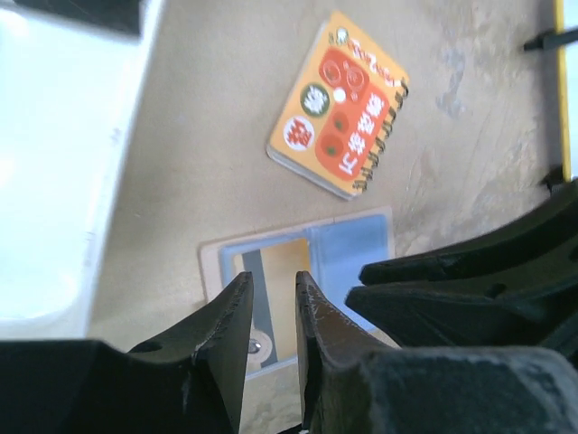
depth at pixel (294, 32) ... 23.4 centimetres
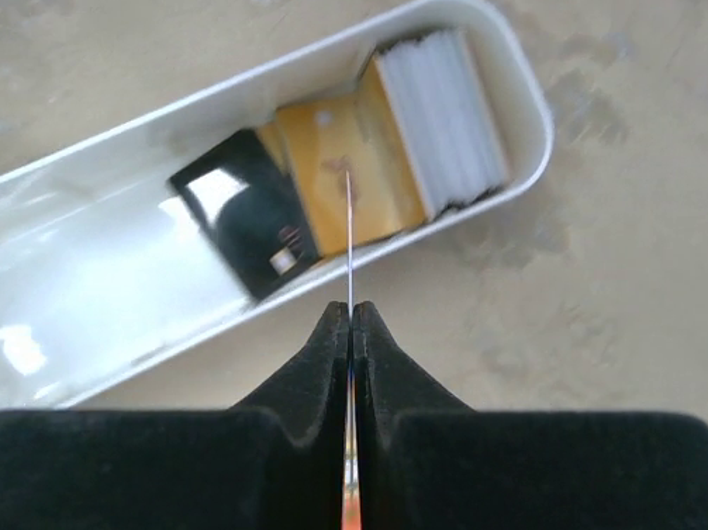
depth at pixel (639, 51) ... 35.8 centimetres
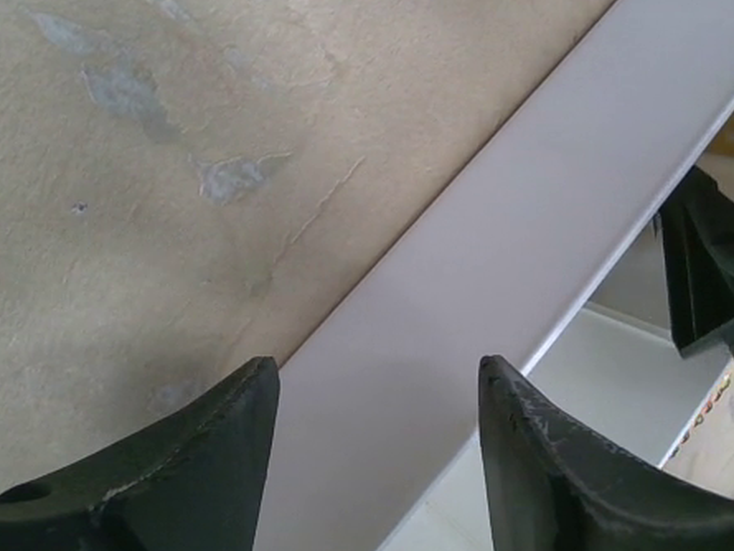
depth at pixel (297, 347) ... 21.8 centimetres
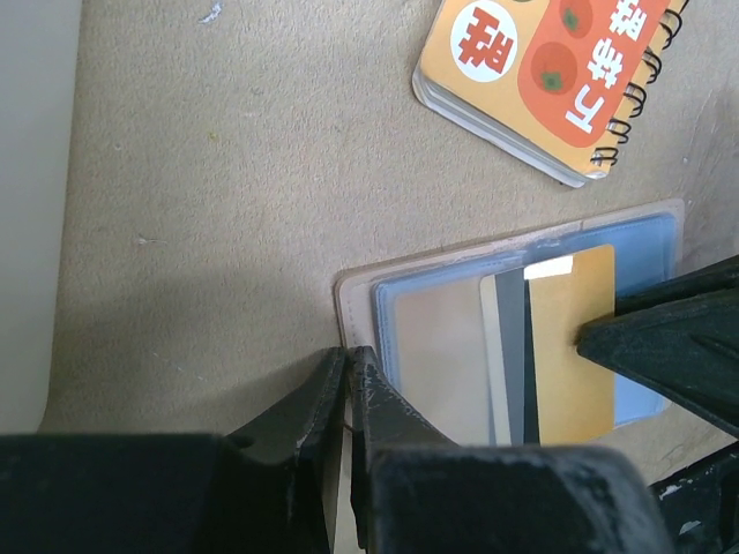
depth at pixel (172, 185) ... 12.0 centimetres
